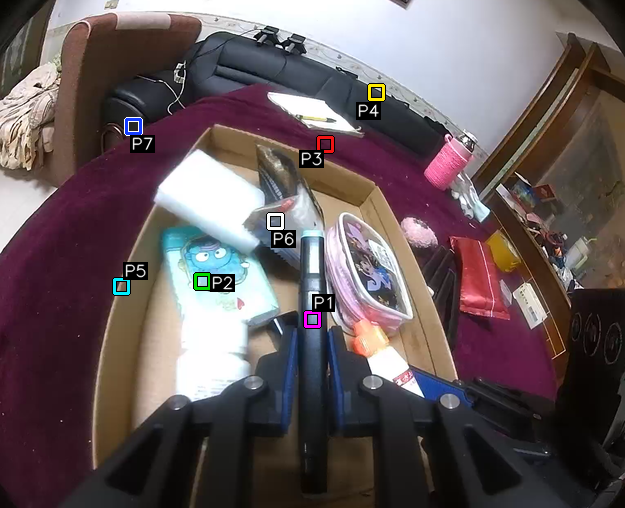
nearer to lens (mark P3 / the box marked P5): The box marked P5.
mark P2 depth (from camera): 12.9 centimeters.
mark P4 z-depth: 131.1 centimeters.
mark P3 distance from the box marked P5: 40.9 centimeters.
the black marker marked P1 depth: 11.5 centimeters.
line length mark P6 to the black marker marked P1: 6.5 centimeters.
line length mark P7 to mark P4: 136.8 centimeters.
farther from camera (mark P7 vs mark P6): Mark P7.
